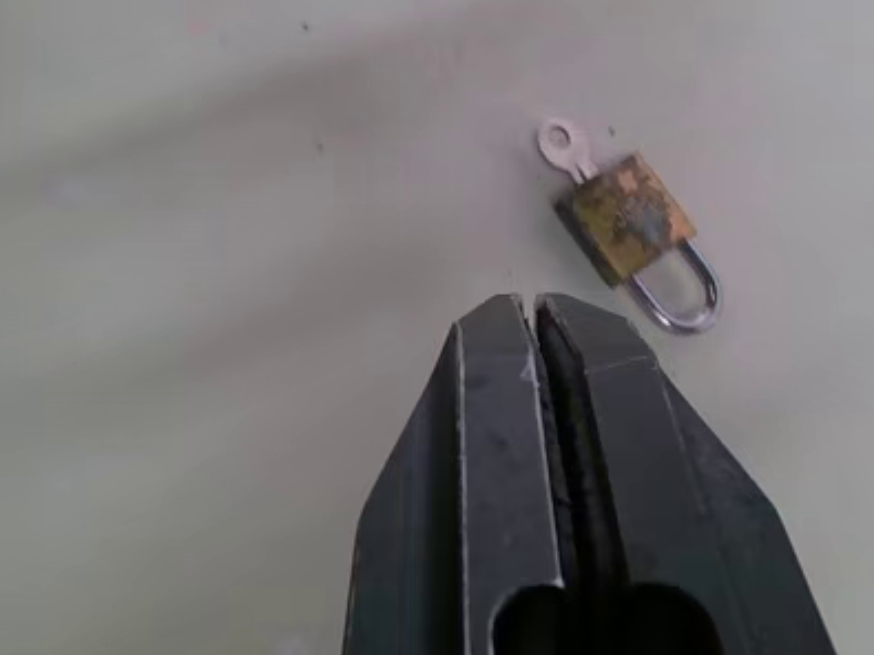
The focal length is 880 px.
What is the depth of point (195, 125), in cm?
17.5
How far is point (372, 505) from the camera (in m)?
0.065
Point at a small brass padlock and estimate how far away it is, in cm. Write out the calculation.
Location: (622, 213)
Edge pixels: (551, 120), (707, 329)
Size in pixels = sqrt((707 - 551)^2 + (329 - 120)^2) = 261 px
Actual size ≈ 5.7 cm
Depth = focal length * actual size / size in pixels = 880 * 5.7 / 261 = 19.2 cm
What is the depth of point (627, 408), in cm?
7.0
